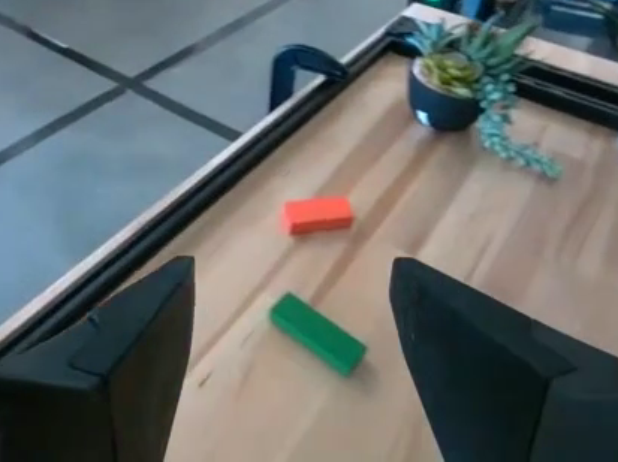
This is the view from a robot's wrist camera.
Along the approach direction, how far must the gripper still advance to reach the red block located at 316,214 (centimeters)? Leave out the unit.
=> 31.9
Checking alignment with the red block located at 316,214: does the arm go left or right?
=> right
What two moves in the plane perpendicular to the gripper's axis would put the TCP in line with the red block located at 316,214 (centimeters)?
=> 4.3 to the right, then 11.2 down
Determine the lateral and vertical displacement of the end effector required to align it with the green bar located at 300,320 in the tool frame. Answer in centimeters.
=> 2.1 to the right, then 16.0 down
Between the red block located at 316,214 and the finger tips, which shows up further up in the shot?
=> the red block located at 316,214
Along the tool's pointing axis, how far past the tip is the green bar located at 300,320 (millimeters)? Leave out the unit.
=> 220
